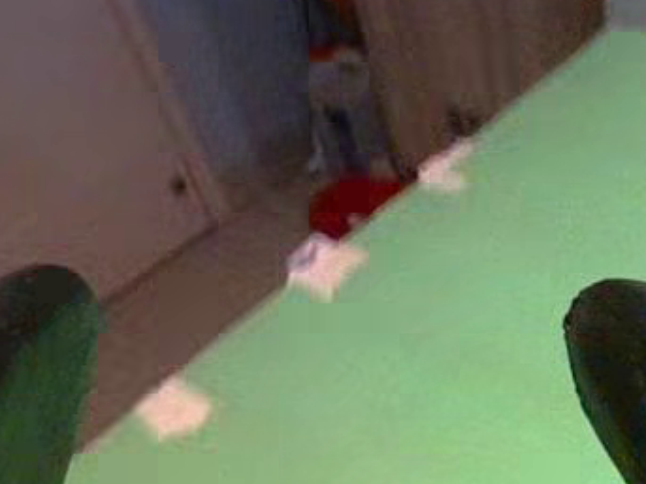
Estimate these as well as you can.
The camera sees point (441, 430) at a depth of 0.377 m.
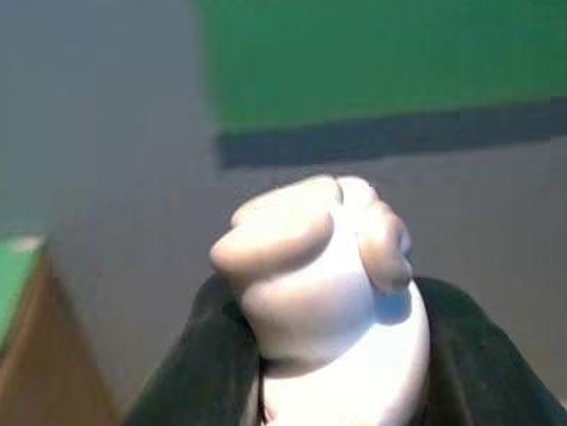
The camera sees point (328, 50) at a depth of 0.468 m.
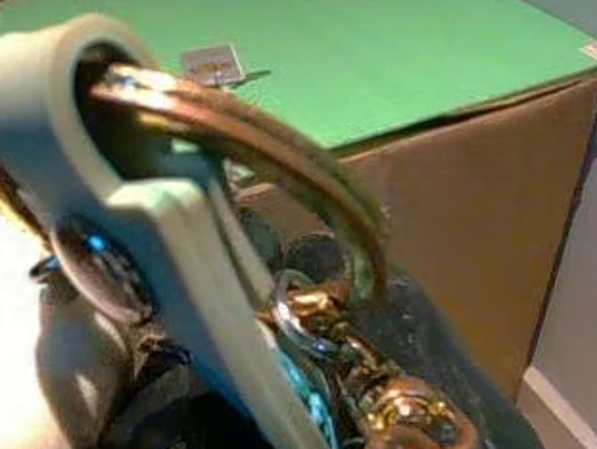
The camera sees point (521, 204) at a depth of 0.705 m.
